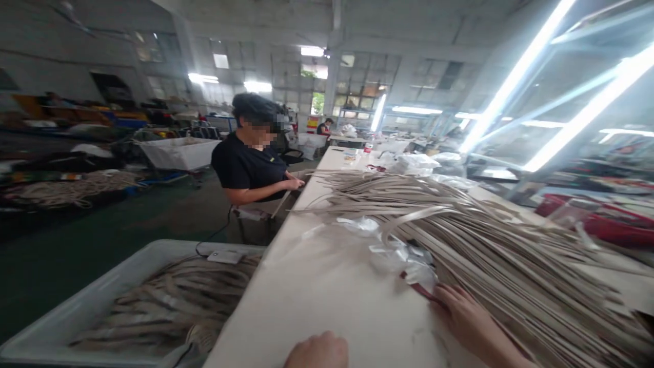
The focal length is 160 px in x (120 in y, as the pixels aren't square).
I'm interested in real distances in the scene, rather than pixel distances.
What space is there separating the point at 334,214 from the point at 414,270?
1.041 feet

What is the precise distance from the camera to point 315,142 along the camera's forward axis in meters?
4.319

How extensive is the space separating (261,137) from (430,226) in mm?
939

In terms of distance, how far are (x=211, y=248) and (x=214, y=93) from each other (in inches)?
395.96

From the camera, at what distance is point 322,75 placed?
24.564 feet

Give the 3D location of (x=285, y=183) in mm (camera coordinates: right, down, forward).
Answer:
(-223, -1, 874)

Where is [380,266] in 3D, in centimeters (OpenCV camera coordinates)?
(14.2, 29.7, 42.5)

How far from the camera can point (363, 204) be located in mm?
617

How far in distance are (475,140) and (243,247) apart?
205.2 centimetres

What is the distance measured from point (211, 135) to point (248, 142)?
4.486m

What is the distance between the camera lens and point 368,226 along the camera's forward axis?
505 mm

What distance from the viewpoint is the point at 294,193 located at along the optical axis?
1.125 meters

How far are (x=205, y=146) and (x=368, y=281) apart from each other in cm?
249.1

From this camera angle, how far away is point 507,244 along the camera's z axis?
47.1cm

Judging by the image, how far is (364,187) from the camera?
74.2 centimetres

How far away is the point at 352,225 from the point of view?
20.08 inches

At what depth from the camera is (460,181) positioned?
1.144 m

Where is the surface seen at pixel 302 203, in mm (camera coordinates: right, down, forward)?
(-109, 116, 705)
